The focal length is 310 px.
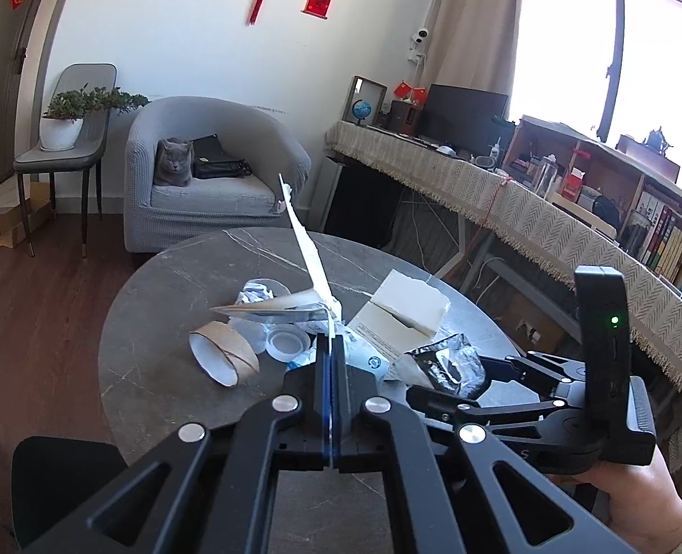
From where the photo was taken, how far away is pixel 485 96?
1243 mm

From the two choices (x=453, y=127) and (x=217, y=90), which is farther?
(x=453, y=127)

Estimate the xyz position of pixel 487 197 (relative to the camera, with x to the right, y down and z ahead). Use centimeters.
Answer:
(48.6, -25.8, 90.2)

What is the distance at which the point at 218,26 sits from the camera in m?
1.053

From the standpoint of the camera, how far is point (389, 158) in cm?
130.9

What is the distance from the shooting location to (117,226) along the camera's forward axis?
1241mm

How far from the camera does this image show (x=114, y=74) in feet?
2.959

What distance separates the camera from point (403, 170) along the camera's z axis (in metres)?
1.241

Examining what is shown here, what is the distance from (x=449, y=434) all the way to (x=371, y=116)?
1.918 meters

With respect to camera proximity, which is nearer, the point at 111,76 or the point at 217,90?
the point at 111,76

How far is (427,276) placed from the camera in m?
0.500

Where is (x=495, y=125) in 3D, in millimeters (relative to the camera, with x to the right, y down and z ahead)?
(731, -697, 1168)

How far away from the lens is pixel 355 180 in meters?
1.634

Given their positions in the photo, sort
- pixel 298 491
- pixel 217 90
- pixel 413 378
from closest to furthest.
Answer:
pixel 298 491 → pixel 413 378 → pixel 217 90

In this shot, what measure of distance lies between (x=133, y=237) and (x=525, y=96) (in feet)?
6.101

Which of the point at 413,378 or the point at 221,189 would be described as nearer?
the point at 413,378

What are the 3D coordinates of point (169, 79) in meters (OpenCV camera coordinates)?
(-0.849, -0.980, 1.108)

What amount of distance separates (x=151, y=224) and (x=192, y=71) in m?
0.876

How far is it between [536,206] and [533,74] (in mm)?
937

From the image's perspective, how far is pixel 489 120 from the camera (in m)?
1.228

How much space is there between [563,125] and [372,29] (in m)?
1.257

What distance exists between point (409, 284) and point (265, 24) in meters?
1.625

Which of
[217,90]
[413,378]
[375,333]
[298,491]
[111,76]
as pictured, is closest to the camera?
[298,491]
